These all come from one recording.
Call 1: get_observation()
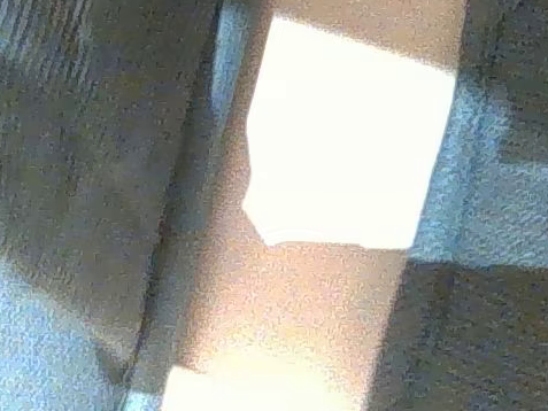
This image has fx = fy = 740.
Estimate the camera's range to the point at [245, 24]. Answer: 144 mm
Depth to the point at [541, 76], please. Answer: 133 mm
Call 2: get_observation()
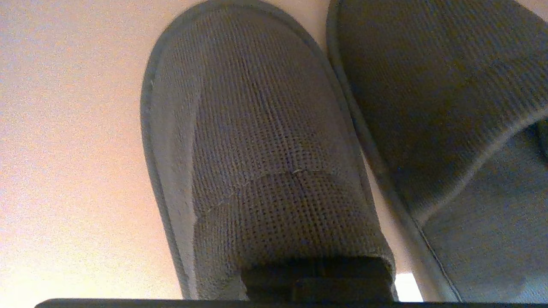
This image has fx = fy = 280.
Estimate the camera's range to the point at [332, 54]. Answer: 159 mm
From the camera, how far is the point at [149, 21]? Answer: 147 mm
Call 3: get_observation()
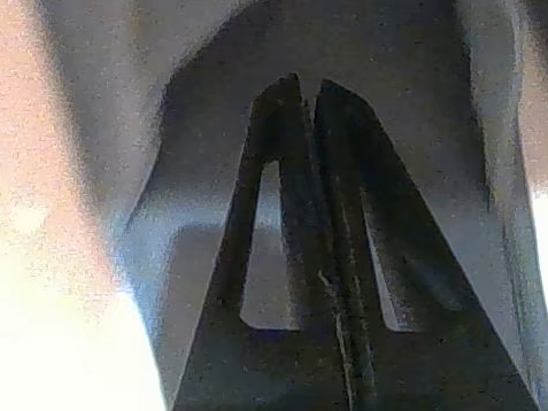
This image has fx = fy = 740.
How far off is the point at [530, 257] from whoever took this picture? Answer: 160 mm
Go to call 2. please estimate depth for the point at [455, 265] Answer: 137 mm
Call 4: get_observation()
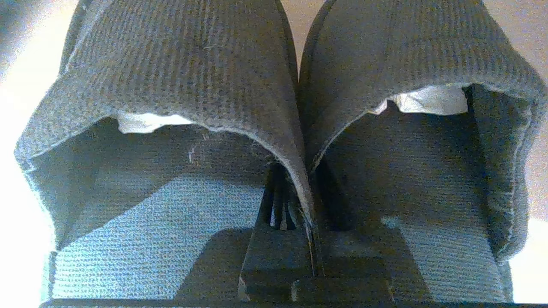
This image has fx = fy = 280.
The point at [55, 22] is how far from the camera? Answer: 209 mm
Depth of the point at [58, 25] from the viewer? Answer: 209 mm
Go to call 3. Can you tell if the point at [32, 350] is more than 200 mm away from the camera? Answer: no
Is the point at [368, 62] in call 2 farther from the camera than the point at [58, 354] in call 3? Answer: no
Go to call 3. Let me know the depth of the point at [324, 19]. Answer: 147 mm
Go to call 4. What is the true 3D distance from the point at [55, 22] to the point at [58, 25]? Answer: 4 mm
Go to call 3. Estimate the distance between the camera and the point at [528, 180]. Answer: 159 mm
